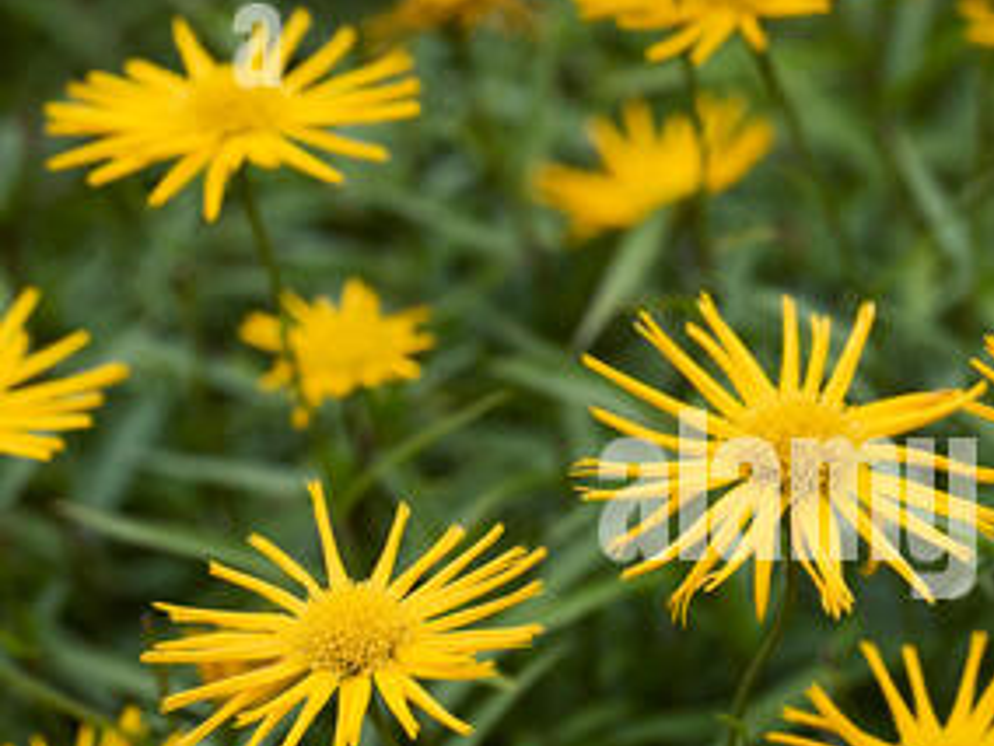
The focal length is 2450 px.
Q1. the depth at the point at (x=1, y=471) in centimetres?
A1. That's 41.8cm.

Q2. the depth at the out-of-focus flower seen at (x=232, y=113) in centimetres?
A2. That's 33.5cm.

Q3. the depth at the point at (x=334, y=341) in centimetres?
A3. That's 37.3cm.

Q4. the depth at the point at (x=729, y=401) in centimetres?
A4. That's 29.4cm.

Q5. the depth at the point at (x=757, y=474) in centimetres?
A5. That's 28.3cm.

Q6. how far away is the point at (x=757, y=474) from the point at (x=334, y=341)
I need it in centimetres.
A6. Around 11.4cm, point to point.

